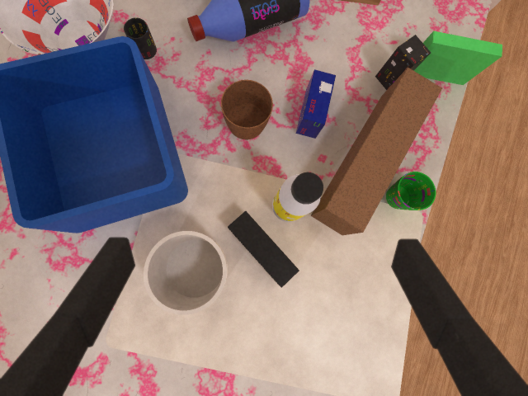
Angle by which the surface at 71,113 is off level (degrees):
0 deg
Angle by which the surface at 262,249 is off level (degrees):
0 deg
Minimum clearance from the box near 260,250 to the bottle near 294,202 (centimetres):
2.9 cm
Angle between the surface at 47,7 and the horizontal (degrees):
58 deg
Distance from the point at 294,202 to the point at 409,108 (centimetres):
19.7 cm
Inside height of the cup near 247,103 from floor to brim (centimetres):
5.0 cm
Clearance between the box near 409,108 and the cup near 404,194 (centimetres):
1.7 cm
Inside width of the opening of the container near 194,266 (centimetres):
7.9 cm
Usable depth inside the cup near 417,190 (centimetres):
4.7 cm
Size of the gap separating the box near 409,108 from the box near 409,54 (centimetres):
1.1 cm
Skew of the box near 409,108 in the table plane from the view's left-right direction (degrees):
58 deg
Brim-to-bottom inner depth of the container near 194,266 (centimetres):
7.3 cm
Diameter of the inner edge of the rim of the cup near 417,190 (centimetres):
4.7 cm
